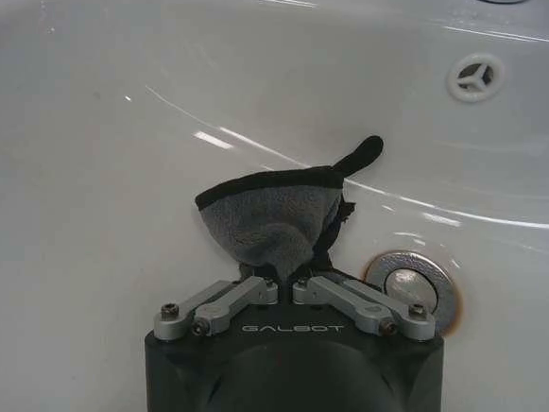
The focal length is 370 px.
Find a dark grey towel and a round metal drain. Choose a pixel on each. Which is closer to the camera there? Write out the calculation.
Dark grey towel: pixel (278, 218), depth ≈ 19.7 cm
Round metal drain: pixel (408, 277), depth ≈ 23.2 cm
Depths: 19.7 < 23.2
Answer: dark grey towel
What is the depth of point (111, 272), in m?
0.236
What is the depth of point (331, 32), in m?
0.218
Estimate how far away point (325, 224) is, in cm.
21.3
